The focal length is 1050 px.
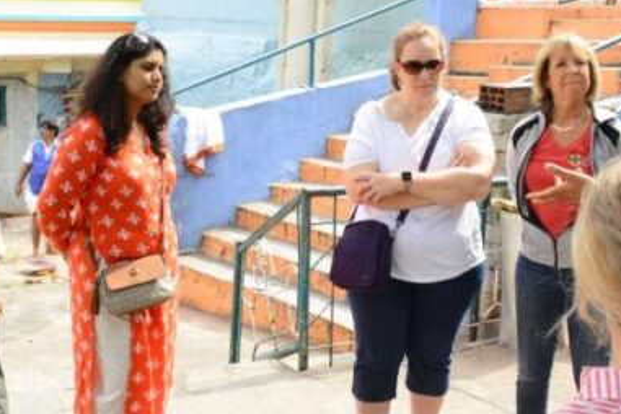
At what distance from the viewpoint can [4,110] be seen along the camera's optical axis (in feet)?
46.5

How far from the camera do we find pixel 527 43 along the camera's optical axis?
27.6 ft

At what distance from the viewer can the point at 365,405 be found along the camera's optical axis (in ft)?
12.0

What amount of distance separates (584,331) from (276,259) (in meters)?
4.31

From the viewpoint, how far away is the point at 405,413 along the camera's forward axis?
4.41 meters

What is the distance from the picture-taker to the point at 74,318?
11.7 ft

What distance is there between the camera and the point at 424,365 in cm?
370

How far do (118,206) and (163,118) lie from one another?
1.23ft

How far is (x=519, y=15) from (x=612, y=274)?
7769mm

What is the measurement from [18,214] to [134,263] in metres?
11.6

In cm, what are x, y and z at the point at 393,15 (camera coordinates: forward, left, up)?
(982, -78, 180)

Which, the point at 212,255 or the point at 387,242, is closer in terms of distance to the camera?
the point at 387,242

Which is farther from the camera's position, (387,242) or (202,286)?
(202,286)

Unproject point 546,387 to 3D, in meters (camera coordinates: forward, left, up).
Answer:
(3.51, -0.78, -0.59)

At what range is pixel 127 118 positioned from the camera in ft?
11.4

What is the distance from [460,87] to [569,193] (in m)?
5.78

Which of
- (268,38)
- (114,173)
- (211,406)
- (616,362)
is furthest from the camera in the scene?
(268,38)

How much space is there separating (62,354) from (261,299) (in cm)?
143

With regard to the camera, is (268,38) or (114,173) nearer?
(114,173)

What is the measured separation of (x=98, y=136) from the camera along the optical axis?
3.43 m

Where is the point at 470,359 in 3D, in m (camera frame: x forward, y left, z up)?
(5.22, -0.78, -0.75)

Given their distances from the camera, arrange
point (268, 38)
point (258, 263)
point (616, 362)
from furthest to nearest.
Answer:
1. point (268, 38)
2. point (258, 263)
3. point (616, 362)

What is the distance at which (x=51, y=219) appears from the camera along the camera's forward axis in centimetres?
345
